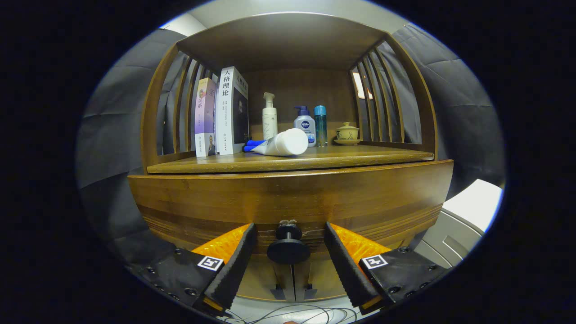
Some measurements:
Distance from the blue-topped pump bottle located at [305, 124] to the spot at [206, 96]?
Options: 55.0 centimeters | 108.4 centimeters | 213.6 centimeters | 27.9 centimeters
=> 27.9 centimeters
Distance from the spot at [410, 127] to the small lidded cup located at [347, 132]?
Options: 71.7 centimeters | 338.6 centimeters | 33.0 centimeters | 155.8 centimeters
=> 71.7 centimeters
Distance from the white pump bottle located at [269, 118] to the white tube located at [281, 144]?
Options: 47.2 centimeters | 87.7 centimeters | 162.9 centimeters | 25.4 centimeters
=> 25.4 centimeters
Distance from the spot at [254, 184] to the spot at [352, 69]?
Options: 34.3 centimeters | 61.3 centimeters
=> 61.3 centimeters
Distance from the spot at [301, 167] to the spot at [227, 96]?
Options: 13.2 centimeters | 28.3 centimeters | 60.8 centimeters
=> 28.3 centimeters
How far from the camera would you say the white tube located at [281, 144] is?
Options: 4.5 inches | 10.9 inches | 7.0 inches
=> 7.0 inches
